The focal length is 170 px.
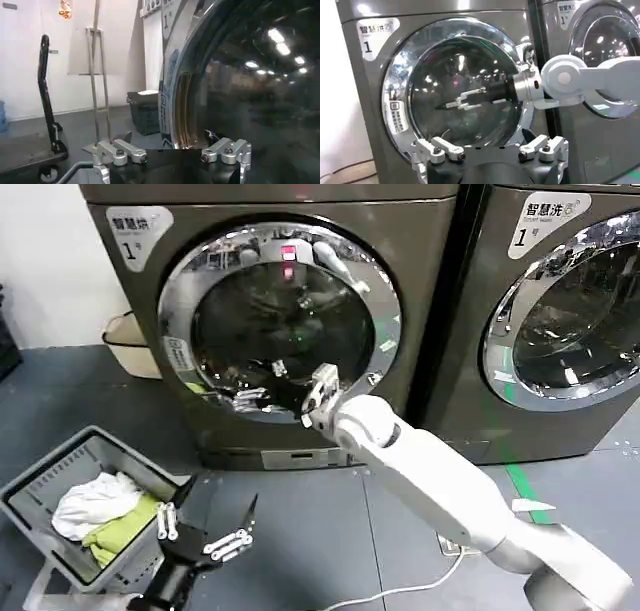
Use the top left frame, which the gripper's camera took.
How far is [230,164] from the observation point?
5.08 inches

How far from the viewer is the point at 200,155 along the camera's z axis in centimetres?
14.3

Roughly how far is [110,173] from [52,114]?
2.996 feet

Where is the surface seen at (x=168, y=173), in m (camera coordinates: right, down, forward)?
(0.005, 0.057, 0.121)

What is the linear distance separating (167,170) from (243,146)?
0.242 feet

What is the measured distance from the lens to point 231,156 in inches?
5.08

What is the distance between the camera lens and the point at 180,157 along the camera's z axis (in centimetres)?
14.1

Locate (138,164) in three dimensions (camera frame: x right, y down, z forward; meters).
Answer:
(-0.019, 0.056, 0.134)

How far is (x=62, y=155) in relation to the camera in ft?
2.87

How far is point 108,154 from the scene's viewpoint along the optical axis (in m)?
0.14

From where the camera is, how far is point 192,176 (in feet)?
0.40

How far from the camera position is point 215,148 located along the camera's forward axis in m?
0.14

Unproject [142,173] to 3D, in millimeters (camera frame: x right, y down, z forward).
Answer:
(-15, 57, 122)

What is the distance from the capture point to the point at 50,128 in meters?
0.86
